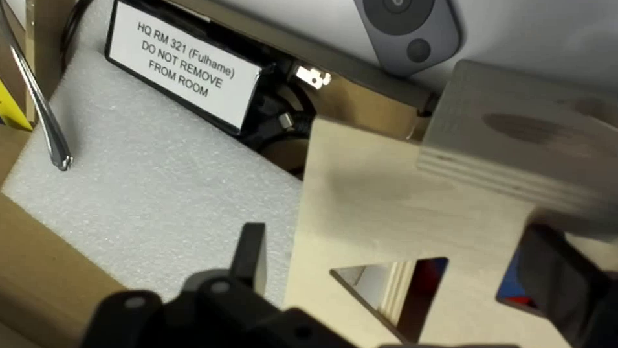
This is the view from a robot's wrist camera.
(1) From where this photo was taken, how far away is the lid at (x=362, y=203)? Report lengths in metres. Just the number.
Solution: 0.183
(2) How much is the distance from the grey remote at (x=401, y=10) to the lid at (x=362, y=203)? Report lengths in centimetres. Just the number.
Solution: 13.7
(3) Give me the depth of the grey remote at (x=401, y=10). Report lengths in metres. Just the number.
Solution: 0.268
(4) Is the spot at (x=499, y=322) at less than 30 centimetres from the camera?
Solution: Yes.
